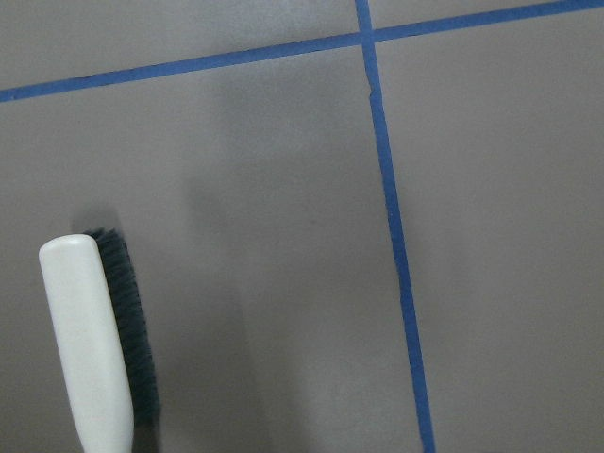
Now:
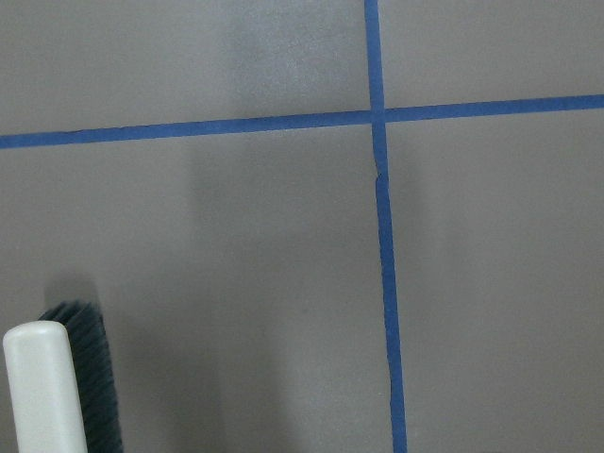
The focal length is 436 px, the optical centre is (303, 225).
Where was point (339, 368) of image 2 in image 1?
[350, 273]
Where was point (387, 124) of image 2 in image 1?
[376, 43]
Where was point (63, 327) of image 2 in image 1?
[93, 239]
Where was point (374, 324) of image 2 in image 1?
[379, 229]
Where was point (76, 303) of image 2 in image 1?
[101, 229]
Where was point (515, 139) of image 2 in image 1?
[496, 46]
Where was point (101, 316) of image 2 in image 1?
[125, 242]
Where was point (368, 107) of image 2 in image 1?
[357, 29]
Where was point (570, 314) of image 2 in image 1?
[564, 205]
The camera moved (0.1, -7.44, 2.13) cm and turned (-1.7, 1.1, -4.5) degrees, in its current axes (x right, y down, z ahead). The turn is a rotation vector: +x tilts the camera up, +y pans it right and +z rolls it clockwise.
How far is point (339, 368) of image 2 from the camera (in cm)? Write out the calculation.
Match in image 1: (350, 273)
Lens distortion: small
Without the rotation = (350, 273) rotated by (1.7, -1.1, 4.5) degrees = (338, 263)
Disparity in y = 263 - 368 = -105 px
Pixels from centre = 263 - 225 = 38 px
Depth = (focal length * move down - pixels from centre * move ahead) / disparity = (436 * (-7.44) - 38 * 2.13) / (-105) = (-3243.84 - 80.94) / (-105) = -3324.78 / (-105) = 31.7 cm
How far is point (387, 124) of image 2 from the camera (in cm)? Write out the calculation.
Match in image 1: (376, 43)
Lens distortion: small
Without the rotation = (376, 43) rotated by (1.7, -1.1, 4.5) degrees = (383, 34)
Disparity in y = 34 - 124 = -90 px
Pixels from centre = 34 - 225 = -191 px
Depth = (focal length * move down - pixels from centre * move ahead) / disparity = (436 * (-7.44) - (-191) * 2.13) / (-90) = (-3243.84 - (-406.83)) / (-90) = -2837.01 / (-90) = 31.5 cm
